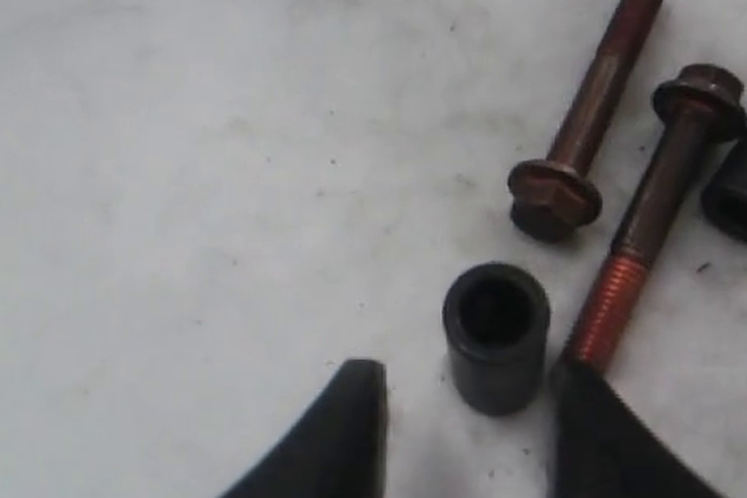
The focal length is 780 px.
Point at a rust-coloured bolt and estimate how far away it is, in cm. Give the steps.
Position in the image: (700, 108)
Opposite edges: (566, 345), (723, 69)
Apparent span = √((723 - 566)² + (345 - 69)²) = 318 px
Actual span ≈ 6.9 cm
Distance = focal length × actual span / apparent span = 780 × 6.9 / 318 = 16.9 cm
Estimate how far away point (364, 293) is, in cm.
16.6
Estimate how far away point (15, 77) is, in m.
0.201
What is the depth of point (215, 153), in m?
0.186
